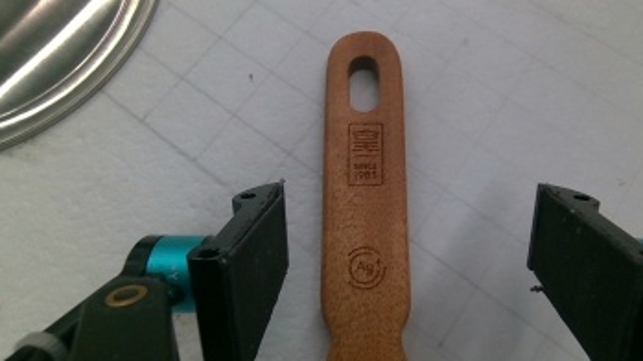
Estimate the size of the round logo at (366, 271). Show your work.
True span ≈ 1.1 cm
Edge pixels: (366, 247), (366, 288)
Span in pixels = 288 - 247 = 41 px
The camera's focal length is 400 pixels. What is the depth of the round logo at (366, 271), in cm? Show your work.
Depth = focal length · true span / span in pixels = 400 · 1.1 / 41 = 10.7 cm
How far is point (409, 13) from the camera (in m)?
0.15
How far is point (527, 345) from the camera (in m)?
0.12
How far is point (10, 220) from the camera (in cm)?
12.5
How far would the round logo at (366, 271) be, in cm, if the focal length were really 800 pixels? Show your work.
Depth = focal length · true span / span in pixels = 800 · 1.1 / 41 = 21.5 cm
